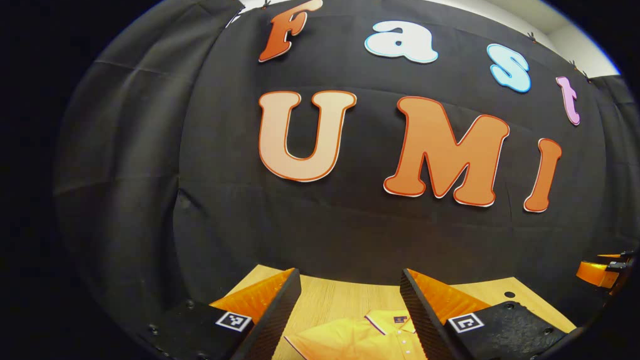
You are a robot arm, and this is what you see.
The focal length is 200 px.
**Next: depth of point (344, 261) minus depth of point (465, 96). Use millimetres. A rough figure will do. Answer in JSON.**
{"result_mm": 189}

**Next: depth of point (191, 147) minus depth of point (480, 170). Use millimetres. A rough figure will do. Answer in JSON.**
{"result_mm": 154}

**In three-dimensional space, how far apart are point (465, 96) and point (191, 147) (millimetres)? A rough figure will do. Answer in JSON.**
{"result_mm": 885}

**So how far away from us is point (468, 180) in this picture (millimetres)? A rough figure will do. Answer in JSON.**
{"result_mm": 449}

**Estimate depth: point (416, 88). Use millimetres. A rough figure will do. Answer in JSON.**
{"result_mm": 465}

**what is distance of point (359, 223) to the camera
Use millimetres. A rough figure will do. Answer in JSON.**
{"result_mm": 576}

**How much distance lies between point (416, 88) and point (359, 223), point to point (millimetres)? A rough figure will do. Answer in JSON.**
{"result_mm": 482}

